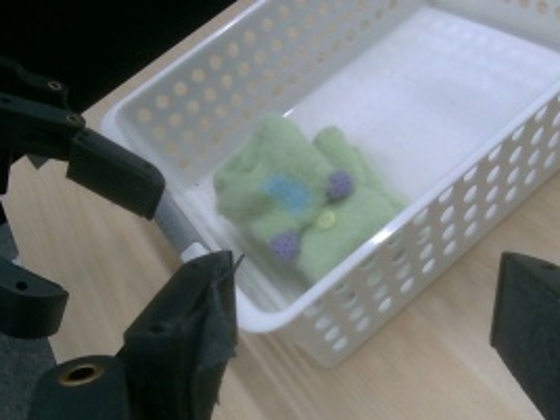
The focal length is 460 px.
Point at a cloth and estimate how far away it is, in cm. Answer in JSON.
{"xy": [304, 195], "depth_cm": 24.6}
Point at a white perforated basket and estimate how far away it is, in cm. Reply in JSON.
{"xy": [469, 88], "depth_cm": 31.6}
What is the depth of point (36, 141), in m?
0.18
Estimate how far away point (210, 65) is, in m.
0.31
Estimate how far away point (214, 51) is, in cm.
30.4
